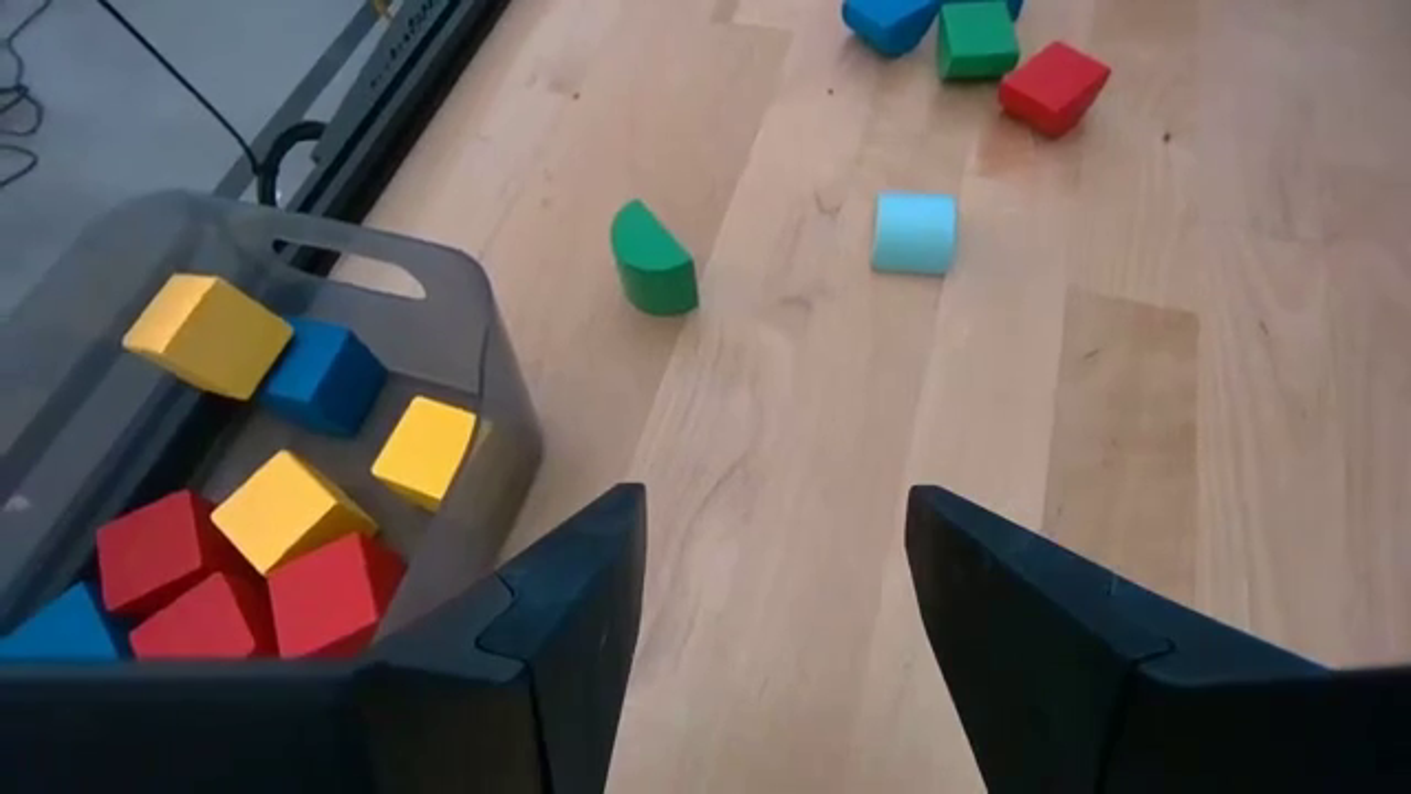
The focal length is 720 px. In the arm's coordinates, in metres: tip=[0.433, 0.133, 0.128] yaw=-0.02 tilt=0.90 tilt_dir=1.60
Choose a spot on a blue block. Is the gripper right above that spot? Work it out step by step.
Blue block: at (320, 387)
Spot straight below the gripper: (769, 683)
Gap right in the image ≈ -0.151 m
Gap up in the image ≈ 0.092 m
Image right, in the arm's axes = (cos(yaw), sin(yaw)) = (cos(-0.02), sin(-0.02)) = (1.000, -0.020)
Image up, in the arm's axes = (-sin(yaw), cos(yaw)) = (0.020, 1.000)
Move = gap right × image right + gap up × image up = -0.151 × (1.000, -0.020) + 0.092 × (0.020, 1.000) = (-0.149, 0.095) m
Target = tip + move = (0.433, 0.133) + (-0.149, 0.095) = (0.284, 0.228) m
Distance to move = √((-0.149)² + 0.095²) = 0.177 m
Lined up (within 0.02 m)? 0.177 ≥ 0.02, so no
